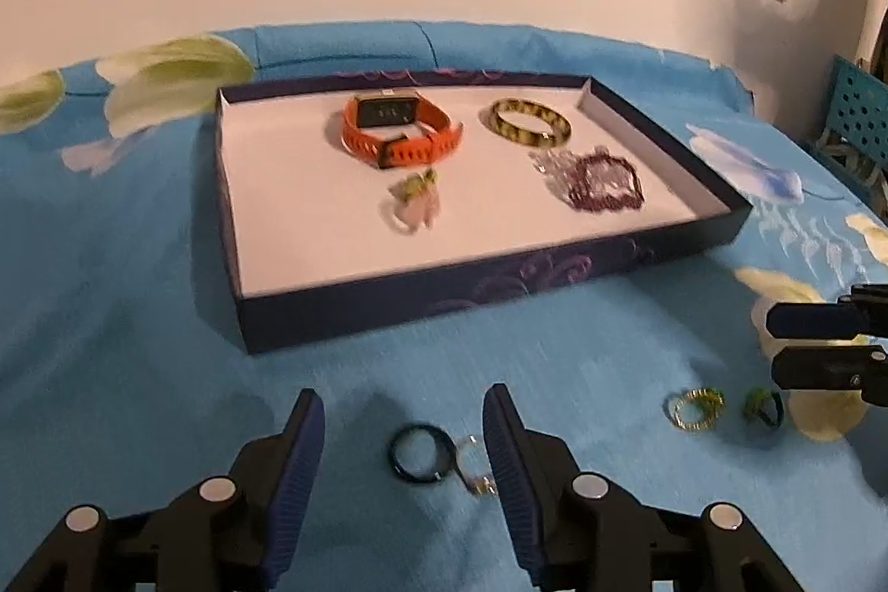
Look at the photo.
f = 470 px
Which is farther from the spot the photo was taken from, the blue cloth at (34, 347) or the watch at (387, 109)?
the watch

open gripper how much for the watch at (387, 109)? Roughly is fine. Write numbers in words.
three inches

